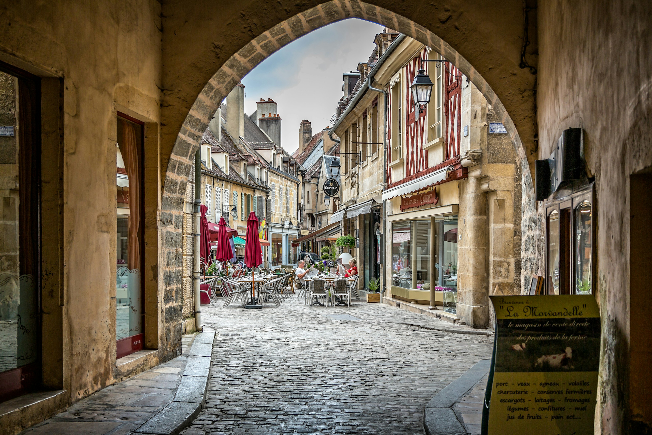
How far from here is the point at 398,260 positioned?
14.4 metres

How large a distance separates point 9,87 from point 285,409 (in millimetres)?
3008

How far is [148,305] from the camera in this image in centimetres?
630

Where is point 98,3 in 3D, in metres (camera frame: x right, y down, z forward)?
(-1.84, -1.74, 5.15)

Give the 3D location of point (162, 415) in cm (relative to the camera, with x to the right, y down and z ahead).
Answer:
(-111, 134, 431)

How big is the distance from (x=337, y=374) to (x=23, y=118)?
11.6 ft

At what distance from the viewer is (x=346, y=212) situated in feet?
62.3

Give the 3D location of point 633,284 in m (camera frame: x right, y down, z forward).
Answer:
(1.35, 0.29, 2.80)

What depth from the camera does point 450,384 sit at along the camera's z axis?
215 inches

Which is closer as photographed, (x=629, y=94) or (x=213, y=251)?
(x=629, y=94)

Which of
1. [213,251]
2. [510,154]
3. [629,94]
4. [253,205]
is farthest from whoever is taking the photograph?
[253,205]

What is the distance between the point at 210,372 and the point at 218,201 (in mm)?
23536

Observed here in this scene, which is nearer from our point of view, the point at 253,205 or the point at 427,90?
the point at 427,90

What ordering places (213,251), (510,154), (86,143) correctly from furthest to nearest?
(213,251) > (510,154) > (86,143)

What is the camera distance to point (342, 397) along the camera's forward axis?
5.11m

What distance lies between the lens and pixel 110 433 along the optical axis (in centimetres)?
390

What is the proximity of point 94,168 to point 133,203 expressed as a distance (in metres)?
1.11

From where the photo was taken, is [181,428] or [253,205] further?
[253,205]

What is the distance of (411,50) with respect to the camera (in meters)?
12.8

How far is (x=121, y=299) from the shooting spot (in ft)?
19.6

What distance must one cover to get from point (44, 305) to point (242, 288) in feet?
35.3

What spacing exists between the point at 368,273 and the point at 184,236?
9510 mm

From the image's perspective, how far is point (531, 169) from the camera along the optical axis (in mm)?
5601
